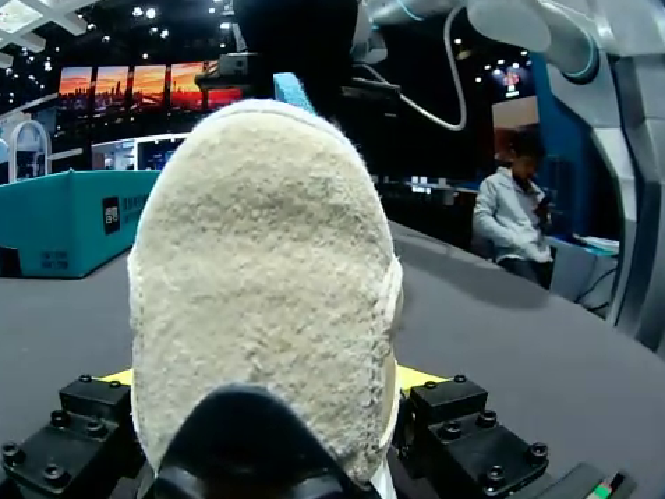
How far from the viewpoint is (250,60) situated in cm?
15.3

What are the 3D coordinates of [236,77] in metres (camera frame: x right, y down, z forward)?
(-0.058, -0.113, 0.161)

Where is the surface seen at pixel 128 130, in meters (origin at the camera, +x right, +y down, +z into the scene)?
(-3.655, -2.285, 4.180)

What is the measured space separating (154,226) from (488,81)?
5.353 meters

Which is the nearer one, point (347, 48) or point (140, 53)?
point (347, 48)

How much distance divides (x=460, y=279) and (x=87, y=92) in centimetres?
650.5

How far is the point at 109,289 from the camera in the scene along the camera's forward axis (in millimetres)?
257

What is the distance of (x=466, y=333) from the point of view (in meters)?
0.220

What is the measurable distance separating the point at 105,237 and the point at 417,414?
0.447m

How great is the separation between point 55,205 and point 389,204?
244.7 cm

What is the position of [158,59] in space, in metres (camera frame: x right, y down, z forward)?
(-3.133, -3.729, 4.038)

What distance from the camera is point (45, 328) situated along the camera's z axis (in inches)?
6.16

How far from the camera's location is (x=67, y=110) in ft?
11.364

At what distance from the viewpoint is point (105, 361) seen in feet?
0.466

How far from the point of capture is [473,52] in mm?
3710

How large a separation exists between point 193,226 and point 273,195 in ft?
0.060

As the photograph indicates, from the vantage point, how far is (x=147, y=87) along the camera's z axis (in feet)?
13.490

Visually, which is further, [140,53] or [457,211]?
[140,53]

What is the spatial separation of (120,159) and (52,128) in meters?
1.846

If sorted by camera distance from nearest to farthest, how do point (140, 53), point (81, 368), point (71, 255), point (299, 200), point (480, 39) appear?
point (299, 200) → point (81, 368) → point (71, 255) → point (480, 39) → point (140, 53)

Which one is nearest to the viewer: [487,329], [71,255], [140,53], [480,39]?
[487,329]

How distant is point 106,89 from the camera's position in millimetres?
3758

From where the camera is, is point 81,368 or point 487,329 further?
point 487,329
